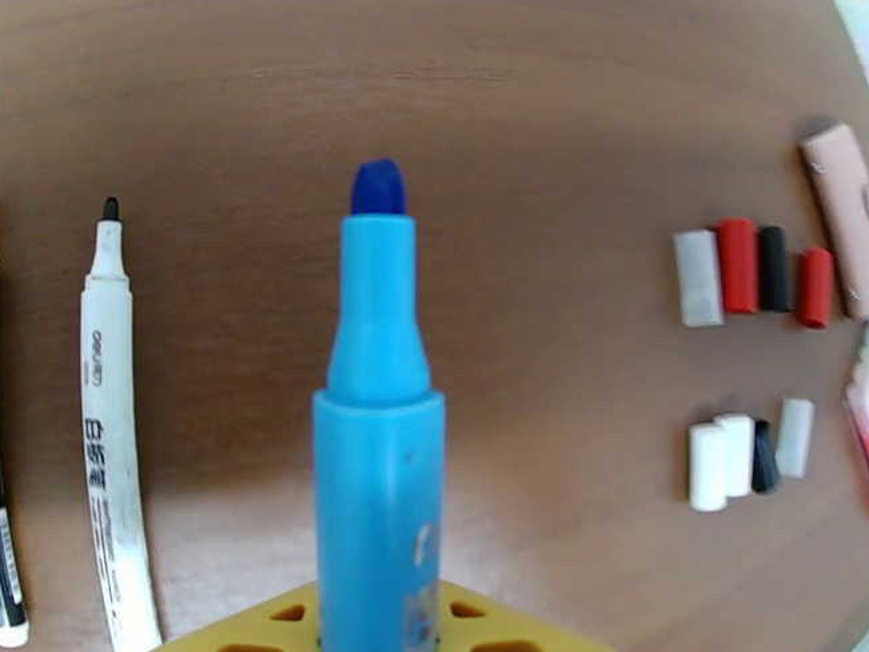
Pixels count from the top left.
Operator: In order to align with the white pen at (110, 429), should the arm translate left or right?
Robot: With the gripper as reference, the white pen at (110, 429) sits to the left.
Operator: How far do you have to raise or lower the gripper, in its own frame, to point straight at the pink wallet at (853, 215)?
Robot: The up/down offset of the pink wallet at (853, 215) from the tool axis, in the tool frame, is 3.3 centimeters up.
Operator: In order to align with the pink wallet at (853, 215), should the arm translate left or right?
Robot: With the gripper as reference, the pink wallet at (853, 215) sits to the right.
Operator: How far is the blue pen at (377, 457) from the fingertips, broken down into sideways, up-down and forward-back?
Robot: Using the gripper's own axes, the move from the fingertips to the blue pen at (377, 457) is 0.3 centimeters left, 4.8 centimeters up and 1.7 centimeters back.
